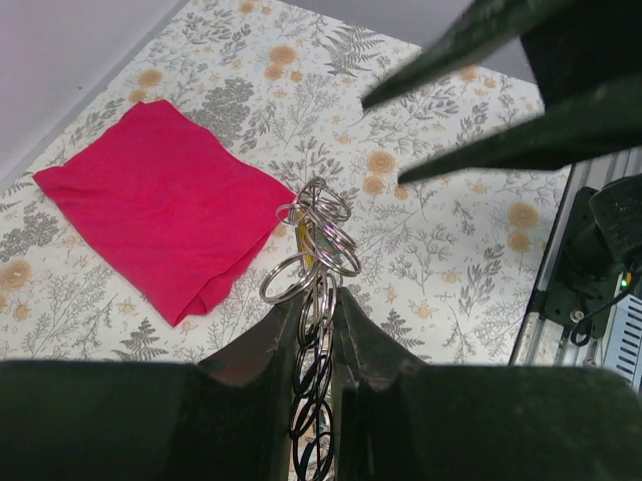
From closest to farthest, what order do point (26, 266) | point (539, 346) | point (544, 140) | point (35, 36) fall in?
1. point (544, 140)
2. point (539, 346)
3. point (26, 266)
4. point (35, 36)

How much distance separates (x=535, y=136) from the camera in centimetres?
10.3

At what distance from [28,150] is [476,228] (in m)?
0.66

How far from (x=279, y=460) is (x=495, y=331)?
0.44 meters

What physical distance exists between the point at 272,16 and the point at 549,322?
65.4cm

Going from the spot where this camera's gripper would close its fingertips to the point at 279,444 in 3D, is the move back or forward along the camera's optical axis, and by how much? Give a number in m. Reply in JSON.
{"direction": "back", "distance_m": 0.075}

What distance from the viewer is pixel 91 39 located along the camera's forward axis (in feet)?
2.00

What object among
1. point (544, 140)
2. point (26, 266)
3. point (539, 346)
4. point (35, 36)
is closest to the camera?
point (544, 140)

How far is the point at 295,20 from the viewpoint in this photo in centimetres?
67.9

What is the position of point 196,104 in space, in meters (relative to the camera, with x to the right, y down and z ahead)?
(-0.199, -0.221, 0.607)

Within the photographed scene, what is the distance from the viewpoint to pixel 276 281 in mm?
489

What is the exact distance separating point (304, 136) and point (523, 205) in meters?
0.32

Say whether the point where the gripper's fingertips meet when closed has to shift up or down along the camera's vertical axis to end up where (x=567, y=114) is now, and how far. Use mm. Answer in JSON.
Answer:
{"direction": "up", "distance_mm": 53}

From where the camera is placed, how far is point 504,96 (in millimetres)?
599

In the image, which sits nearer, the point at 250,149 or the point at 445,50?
the point at 445,50

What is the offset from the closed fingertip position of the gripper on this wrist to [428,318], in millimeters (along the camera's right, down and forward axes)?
(129, 67, 315)

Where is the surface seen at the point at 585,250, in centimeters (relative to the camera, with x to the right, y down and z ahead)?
(30.5, 0.5, 44.9)

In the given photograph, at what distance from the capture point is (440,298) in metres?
0.47

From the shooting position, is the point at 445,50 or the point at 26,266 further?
the point at 26,266

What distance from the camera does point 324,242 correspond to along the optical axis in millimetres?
131

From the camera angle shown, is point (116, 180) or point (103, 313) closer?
point (103, 313)

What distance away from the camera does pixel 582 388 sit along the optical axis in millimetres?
32

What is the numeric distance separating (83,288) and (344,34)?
564 millimetres

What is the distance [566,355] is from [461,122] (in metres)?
0.35

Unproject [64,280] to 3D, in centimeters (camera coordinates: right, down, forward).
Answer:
(-33.1, 4.4, 49.4)

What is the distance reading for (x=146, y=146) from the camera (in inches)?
21.82

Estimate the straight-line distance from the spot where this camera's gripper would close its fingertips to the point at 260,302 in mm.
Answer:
339
